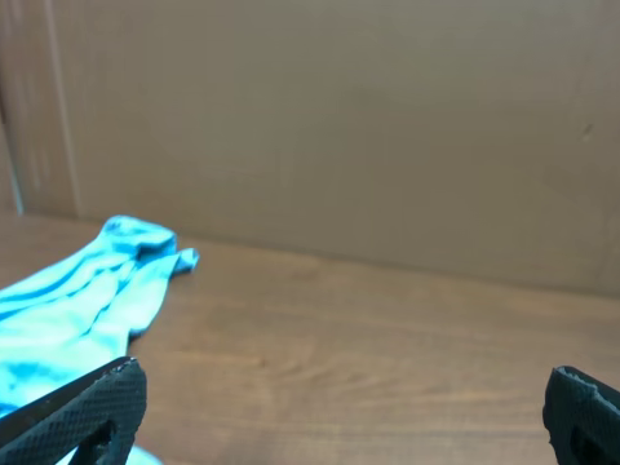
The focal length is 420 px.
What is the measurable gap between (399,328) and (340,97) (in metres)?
0.30

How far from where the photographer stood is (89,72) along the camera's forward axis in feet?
1.91

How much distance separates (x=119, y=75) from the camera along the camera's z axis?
577mm

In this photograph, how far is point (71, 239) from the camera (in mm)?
623

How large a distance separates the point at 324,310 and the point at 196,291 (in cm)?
15.7

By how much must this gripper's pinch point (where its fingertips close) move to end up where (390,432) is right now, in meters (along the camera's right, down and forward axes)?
(0.060, 0.133, 0.250)

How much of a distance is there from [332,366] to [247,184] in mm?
303

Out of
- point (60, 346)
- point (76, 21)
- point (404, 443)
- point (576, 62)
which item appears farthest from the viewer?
point (76, 21)

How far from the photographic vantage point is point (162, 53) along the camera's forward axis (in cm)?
55.5

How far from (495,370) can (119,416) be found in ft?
1.40

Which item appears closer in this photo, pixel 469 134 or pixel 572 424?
pixel 572 424

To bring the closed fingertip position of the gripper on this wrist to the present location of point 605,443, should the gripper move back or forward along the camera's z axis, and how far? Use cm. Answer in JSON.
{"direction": "back", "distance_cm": 2.5}

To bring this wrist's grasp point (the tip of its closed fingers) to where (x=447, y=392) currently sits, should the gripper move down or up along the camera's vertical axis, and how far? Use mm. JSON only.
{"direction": "down", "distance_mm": 120}

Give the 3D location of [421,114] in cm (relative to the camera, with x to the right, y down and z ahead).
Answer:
(14.5, -15.3, 53.1)

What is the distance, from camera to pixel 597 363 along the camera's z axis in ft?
1.47

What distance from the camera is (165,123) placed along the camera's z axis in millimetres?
595

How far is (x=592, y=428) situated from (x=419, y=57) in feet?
1.66

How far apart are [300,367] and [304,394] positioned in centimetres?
3.6

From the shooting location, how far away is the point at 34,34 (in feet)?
1.89

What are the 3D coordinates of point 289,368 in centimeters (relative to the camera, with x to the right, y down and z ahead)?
(-1.8, 13.1, 40.8)

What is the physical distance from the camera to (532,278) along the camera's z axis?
0.61 meters

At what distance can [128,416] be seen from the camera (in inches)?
3.63

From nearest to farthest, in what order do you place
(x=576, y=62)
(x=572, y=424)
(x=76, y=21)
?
(x=572, y=424) → (x=576, y=62) → (x=76, y=21)

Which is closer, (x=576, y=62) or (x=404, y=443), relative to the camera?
(x=404, y=443)

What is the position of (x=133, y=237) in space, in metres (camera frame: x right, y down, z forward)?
(-0.220, 0.006, 0.549)

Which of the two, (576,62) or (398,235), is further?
(398,235)

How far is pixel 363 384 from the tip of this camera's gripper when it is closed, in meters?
0.32
